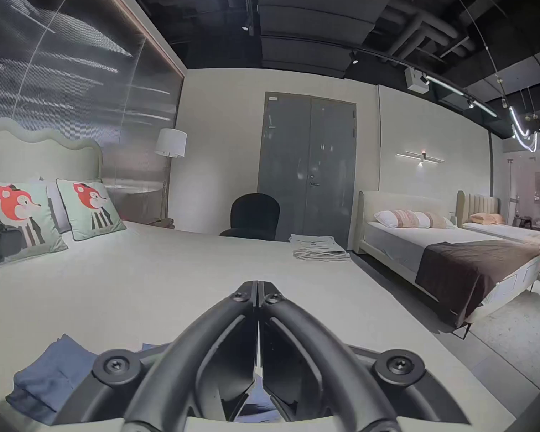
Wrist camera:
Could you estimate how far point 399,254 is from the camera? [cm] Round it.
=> Roughly 177 centimetres.
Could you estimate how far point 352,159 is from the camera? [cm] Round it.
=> Roughly 280 centimetres.
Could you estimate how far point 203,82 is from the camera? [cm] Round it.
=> Roughly 259 centimetres.
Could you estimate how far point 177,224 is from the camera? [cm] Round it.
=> Roughly 280 centimetres.
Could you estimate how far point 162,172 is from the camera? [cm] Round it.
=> Roughly 254 centimetres.
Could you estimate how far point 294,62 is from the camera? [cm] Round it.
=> Roughly 238 centimetres.
